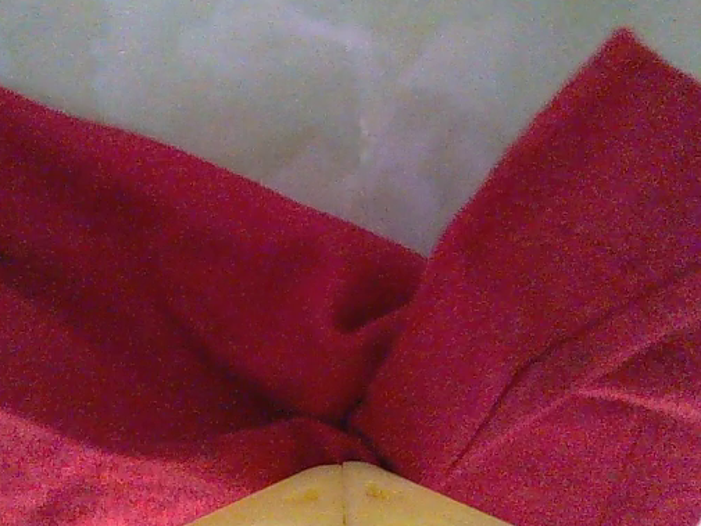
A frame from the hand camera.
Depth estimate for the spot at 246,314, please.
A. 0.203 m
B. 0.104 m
B
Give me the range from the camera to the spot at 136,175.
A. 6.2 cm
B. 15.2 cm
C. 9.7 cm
C
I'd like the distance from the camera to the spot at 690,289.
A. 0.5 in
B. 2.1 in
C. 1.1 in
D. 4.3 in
D
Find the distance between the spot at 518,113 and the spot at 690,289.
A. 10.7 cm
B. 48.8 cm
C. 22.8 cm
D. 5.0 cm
D
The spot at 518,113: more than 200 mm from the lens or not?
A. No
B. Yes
A
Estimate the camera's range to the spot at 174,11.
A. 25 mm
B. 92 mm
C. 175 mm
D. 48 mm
B
